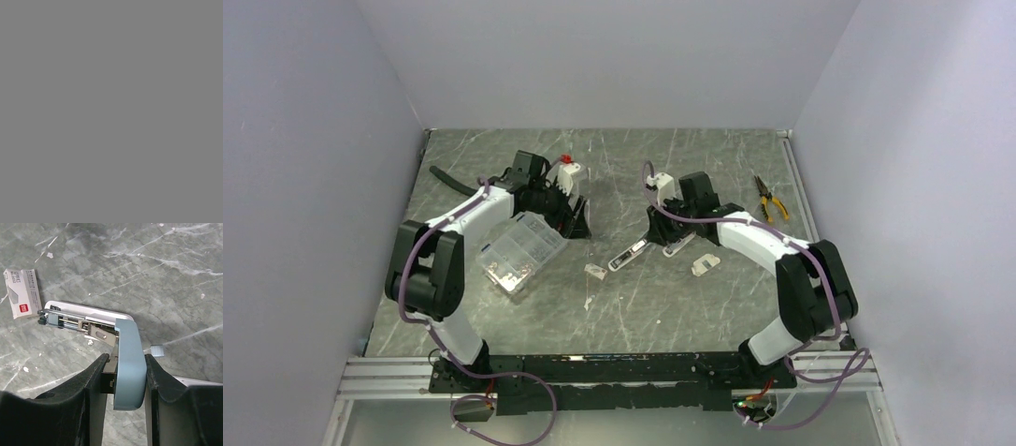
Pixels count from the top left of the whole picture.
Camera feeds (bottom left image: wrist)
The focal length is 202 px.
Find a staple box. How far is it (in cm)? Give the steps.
Pixel: (19, 293)
Edges: (19, 270), (27, 316)
Apparent size = sqrt((27 - 19)**2 + (316 - 270)**2) = 47 px
Real size ~ 5.3 cm
Distance from the camera = focal length * real size / apparent size = 202 * 5.3 / 47 = 22.8 cm
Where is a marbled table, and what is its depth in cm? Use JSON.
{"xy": [222, 274], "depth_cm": 19.8}
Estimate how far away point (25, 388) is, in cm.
25.4
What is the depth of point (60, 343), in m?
0.239
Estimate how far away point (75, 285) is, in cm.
23.0
